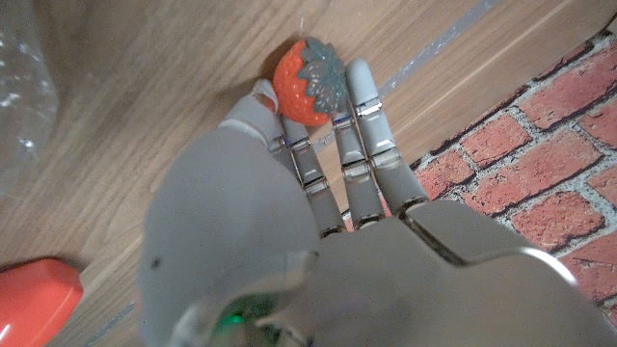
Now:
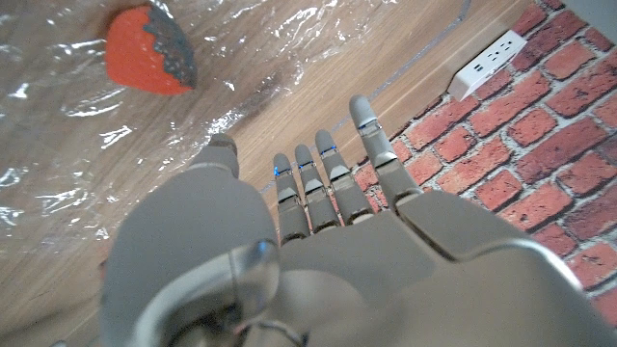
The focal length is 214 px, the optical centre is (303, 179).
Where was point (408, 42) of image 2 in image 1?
out of view
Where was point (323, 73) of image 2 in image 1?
out of view
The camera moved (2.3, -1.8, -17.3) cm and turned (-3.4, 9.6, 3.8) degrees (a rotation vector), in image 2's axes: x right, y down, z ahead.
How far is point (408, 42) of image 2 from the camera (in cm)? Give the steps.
Same point in image 1: out of view, so can't triangulate
Estimated depth ≈ 33.7 cm
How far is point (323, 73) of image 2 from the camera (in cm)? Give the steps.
Same point in image 1: out of view, so can't triangulate
Estimated depth ≈ 27.5 cm
